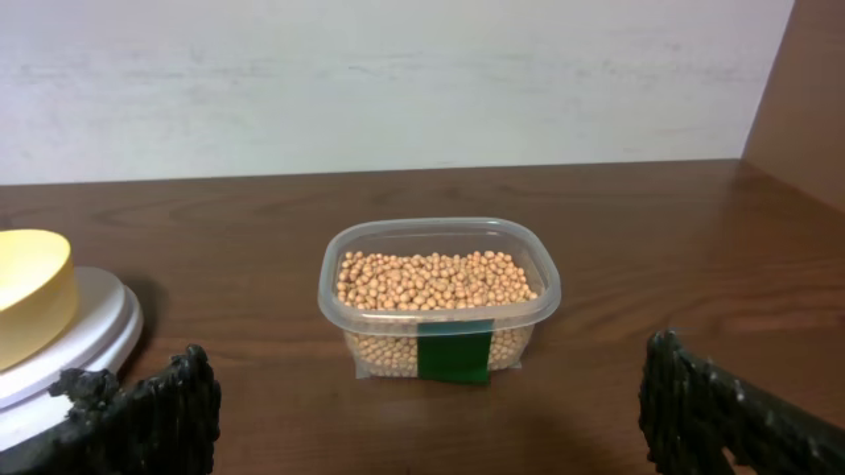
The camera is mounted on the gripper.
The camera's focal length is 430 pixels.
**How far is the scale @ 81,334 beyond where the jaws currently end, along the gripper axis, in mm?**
Around 159 mm forward.

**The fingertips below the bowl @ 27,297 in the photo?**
Yes.

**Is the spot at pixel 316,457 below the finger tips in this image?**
Yes.

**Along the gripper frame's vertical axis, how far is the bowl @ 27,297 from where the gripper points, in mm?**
It's 66 mm down in the gripper's frame.

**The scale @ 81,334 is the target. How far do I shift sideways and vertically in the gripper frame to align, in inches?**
You'd move 9.0 in left and 4.3 in down.

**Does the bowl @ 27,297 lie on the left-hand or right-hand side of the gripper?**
Left!

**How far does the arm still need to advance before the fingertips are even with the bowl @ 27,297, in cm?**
13.9 cm or so.

